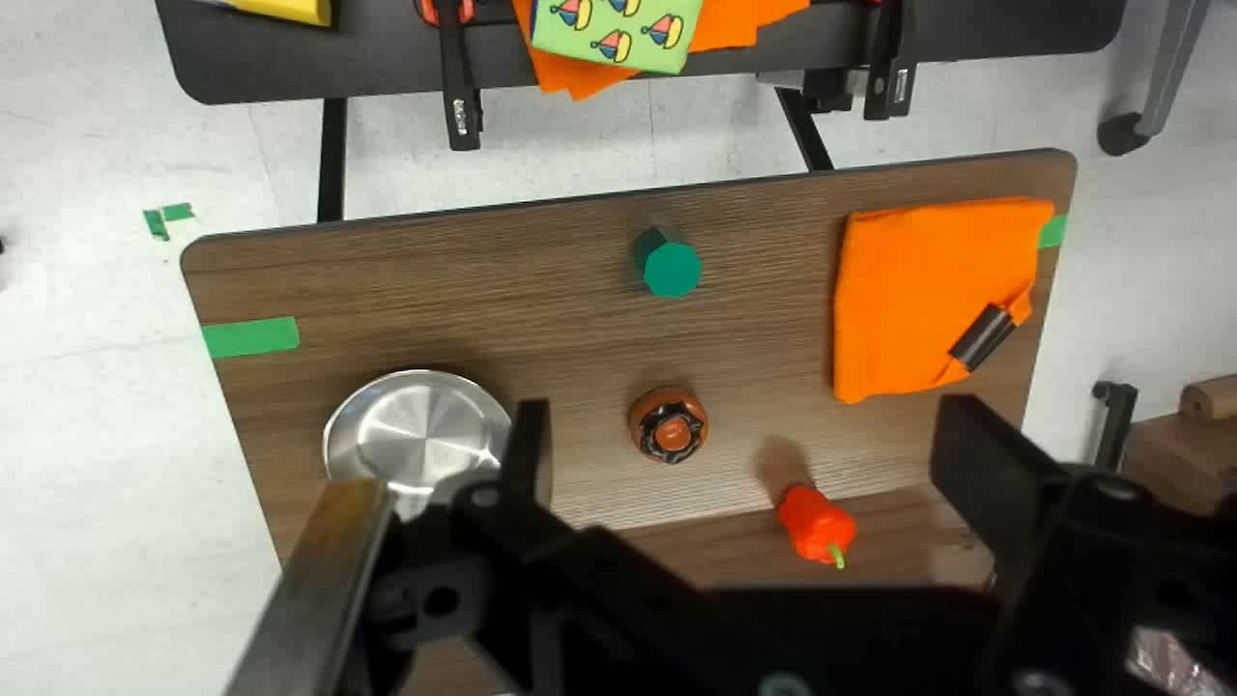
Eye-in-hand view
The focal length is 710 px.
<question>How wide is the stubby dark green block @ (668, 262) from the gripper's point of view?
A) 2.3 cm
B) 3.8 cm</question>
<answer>B</answer>
